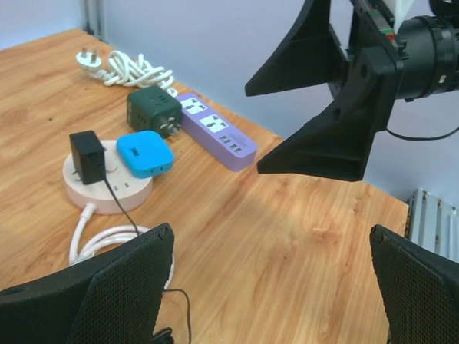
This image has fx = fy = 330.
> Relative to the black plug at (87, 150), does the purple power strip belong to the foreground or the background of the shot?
the background
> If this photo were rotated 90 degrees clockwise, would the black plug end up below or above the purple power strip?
above
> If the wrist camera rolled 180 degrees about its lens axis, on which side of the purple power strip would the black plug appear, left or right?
right
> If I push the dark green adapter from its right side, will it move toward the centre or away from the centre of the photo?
away from the centre
